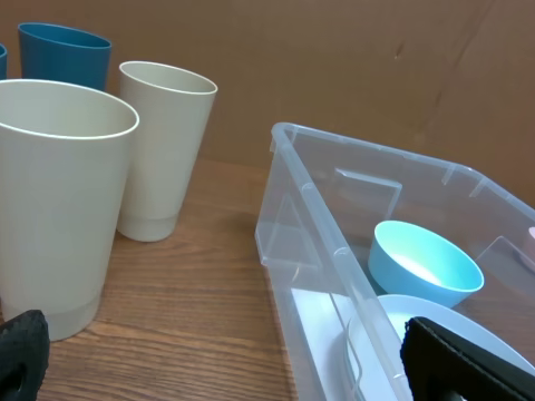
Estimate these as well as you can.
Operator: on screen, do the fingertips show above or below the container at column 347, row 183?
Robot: Below
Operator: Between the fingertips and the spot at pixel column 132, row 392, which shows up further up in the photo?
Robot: The fingertips
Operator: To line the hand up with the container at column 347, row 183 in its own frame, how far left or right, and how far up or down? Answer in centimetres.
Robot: 14.3 cm right, then 10.1 cm down
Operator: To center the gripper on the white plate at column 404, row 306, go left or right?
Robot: Right
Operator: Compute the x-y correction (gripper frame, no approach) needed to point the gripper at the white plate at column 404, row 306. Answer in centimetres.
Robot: 16.6 cm right, then 16.8 cm down
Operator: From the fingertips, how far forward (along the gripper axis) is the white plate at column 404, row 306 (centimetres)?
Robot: ~19.3 cm
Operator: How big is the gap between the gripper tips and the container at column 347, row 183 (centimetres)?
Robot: ~37.7 cm
